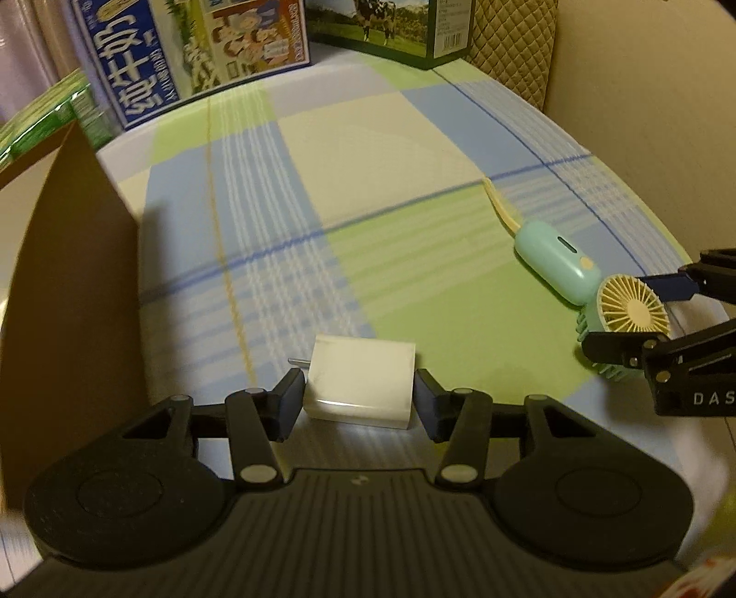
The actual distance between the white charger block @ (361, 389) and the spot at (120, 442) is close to 0.11 meters.
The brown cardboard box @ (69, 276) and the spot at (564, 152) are 0.42 meters apart.
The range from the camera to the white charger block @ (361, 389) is 0.15 meters.
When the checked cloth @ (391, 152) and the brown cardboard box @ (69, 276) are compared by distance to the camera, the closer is the brown cardboard box.
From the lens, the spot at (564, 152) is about 0.30 meters away.
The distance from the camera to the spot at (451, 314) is 0.20 meters.
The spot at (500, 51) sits 0.56 meters from the camera.
